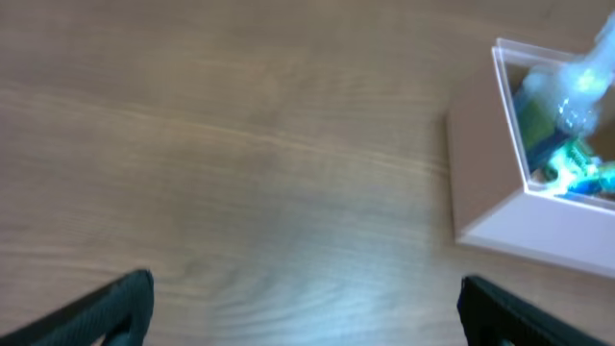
Q1. Which one, up or down in the camera frame, makes the tool point straight at the bottle near (560, 92)?
A1. Up.

Q2. I need to line up with the bottle near (560, 92). How far sideways? Use mm.
A2. 228 mm to the right.

Q3. how much further forward from fingertips to the bottle near (560, 92)
Use mm.
A3. 212 mm.

